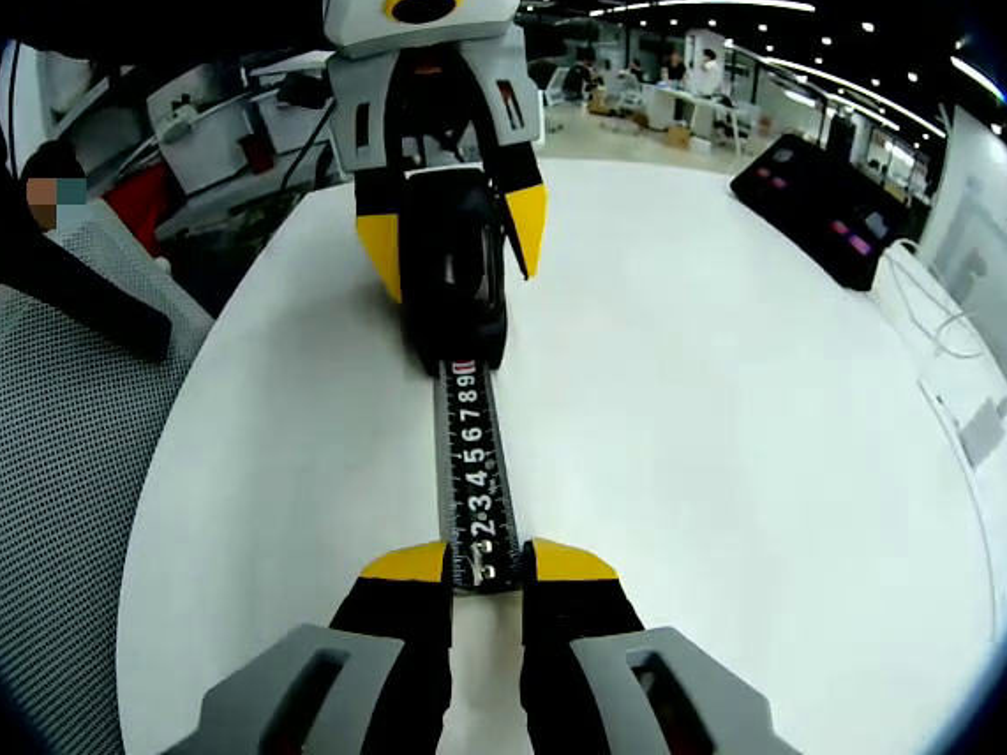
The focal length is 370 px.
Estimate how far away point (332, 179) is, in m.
0.875
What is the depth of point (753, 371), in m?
0.172
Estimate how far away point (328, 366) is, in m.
0.202
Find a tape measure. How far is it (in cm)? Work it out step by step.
Pixel: (475, 494)
Edges: (440, 482), (504, 471)
Size in pixels = √((504 − 440)² + (482 − 471)²) = 65 px
Physical size ≈ 2.5 cm
Distance = focal length × physical size / size in pixels = 370 × 2.5 / 65 = 14.2 cm
